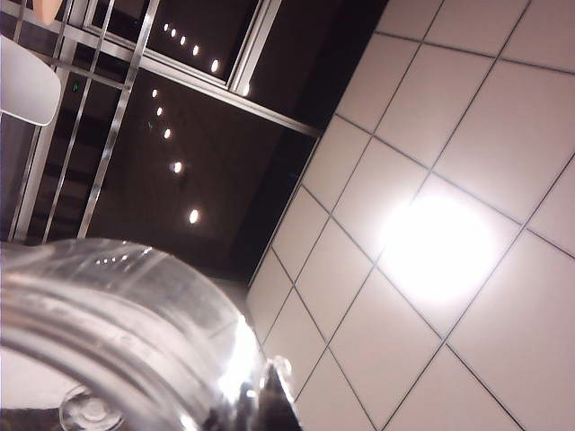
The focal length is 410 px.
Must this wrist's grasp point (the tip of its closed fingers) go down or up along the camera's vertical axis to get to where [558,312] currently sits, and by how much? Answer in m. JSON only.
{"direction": "down", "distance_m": 0.288}

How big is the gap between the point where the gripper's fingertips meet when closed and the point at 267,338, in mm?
2923

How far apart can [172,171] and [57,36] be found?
1.052 m

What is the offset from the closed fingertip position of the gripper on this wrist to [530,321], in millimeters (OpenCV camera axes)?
(838, 335, 1336)

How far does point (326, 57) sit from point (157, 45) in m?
1.152

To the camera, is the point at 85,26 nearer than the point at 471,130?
No

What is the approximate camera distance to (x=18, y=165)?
99.33 inches

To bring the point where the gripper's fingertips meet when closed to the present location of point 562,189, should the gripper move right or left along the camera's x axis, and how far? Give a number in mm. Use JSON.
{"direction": "right", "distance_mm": 956}

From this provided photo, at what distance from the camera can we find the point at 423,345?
1780mm

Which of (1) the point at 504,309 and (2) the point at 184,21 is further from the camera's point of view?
(2) the point at 184,21

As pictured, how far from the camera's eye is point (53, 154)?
2619 millimetres

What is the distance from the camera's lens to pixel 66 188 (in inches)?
107.72

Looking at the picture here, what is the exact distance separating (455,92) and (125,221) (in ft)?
7.670

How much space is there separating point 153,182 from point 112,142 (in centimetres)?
39.1

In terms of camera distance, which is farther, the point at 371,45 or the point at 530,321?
the point at 371,45

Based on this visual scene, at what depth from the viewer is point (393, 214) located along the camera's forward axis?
2122 millimetres

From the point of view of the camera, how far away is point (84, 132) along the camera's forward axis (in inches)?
102.82

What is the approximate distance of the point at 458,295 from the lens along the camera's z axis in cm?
169.3

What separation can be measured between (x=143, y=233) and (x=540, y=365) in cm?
263.0

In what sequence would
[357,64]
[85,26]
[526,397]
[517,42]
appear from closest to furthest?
[526,397]
[517,42]
[85,26]
[357,64]

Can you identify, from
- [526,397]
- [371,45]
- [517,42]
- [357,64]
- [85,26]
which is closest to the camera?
[526,397]

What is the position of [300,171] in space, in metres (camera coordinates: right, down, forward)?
(0.060, -0.331, 3.119)

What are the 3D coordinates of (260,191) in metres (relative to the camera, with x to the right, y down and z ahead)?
(-0.253, -0.180, 3.251)

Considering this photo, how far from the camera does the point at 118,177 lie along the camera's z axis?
282.1 centimetres

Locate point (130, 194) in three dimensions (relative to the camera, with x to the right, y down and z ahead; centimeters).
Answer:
(-115.0, -14.1, 291.1)

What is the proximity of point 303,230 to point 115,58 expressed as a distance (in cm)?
158.9

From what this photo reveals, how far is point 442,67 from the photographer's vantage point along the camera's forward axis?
205.8 centimetres
